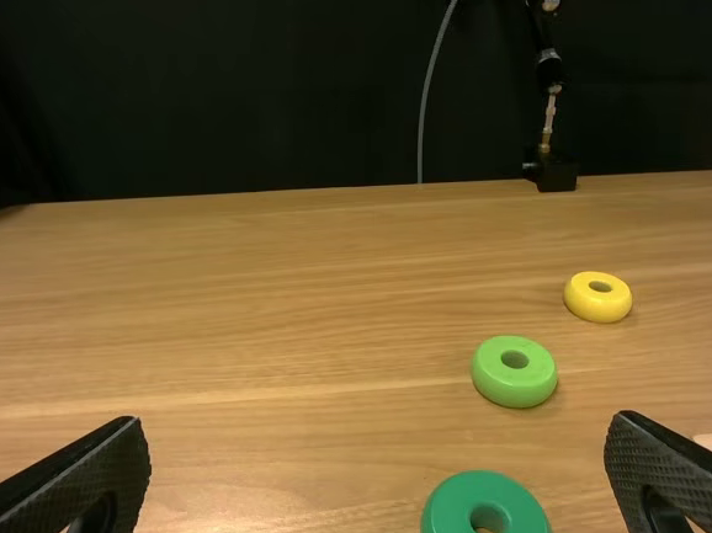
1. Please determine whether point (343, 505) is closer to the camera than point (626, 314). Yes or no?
yes
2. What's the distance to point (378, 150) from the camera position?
about 0.678 m
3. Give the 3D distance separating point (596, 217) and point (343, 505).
about 0.420 m
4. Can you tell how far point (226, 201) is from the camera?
about 0.588 m
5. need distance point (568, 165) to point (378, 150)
about 0.251 m
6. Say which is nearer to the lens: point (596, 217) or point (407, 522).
point (407, 522)
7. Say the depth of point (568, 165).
about 0.568 m
